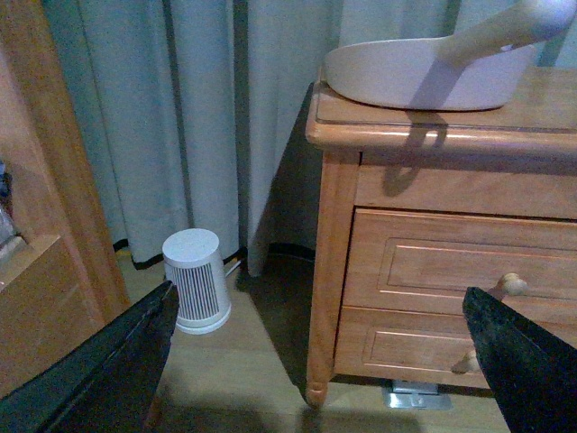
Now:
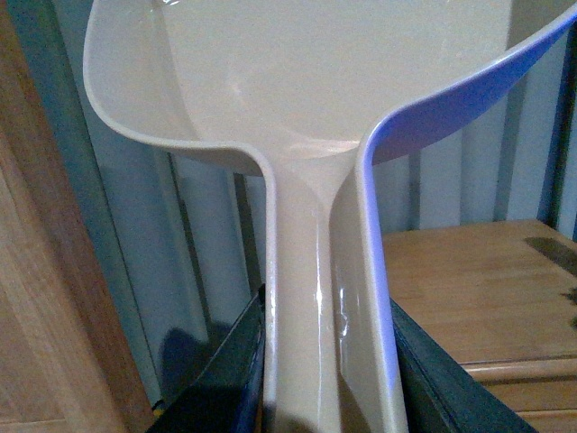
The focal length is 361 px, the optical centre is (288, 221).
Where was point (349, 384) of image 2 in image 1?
moved
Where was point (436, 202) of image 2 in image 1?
hidden
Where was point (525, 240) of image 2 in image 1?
hidden
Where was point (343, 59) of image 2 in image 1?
out of view
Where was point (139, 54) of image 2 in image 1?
out of view
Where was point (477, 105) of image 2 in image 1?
moved
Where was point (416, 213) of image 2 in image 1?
hidden
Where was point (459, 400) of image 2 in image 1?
on the gripper
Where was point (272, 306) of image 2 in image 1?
moved
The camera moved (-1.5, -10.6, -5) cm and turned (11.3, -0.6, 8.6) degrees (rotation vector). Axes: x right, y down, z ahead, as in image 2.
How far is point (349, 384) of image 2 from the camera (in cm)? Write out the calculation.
In image 1: it moved, so can't triangulate
Depth by eye: about 8.1 cm
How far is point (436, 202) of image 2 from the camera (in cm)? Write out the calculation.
In image 1: hidden, so can't triangulate
Depth by eye: about 77.5 cm
